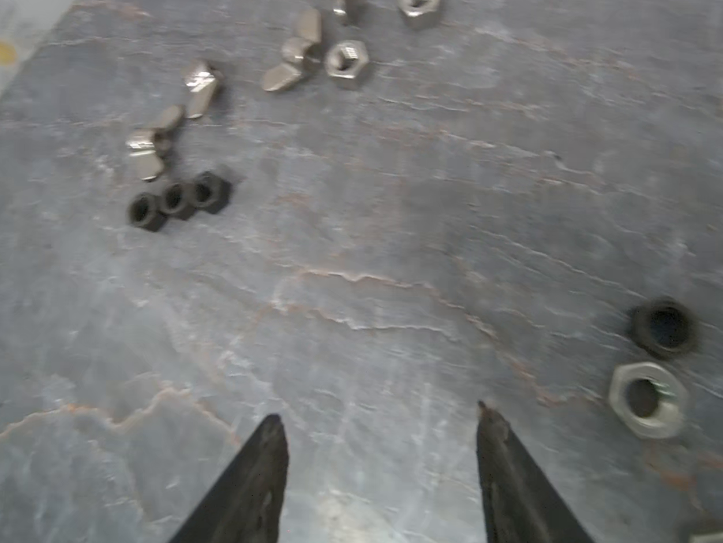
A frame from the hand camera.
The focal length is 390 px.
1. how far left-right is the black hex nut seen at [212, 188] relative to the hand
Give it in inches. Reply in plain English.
The lateral shift required before the jaws line up with the black hex nut seen at [212, 188] is 3.8 inches to the left.
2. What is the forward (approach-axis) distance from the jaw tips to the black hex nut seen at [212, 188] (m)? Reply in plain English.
Depth-wise, along the approach, the black hex nut seen at [212, 188] lies in front of the fingers by 0.155 metres.
